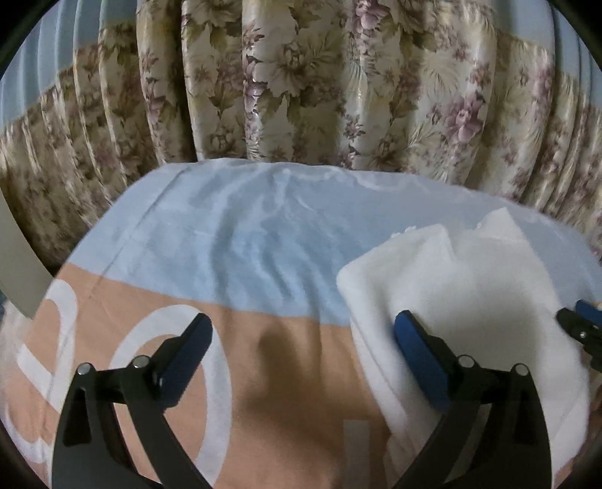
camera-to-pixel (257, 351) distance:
13 cm.
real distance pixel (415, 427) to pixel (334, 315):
10 cm.
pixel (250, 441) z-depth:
9 cm.
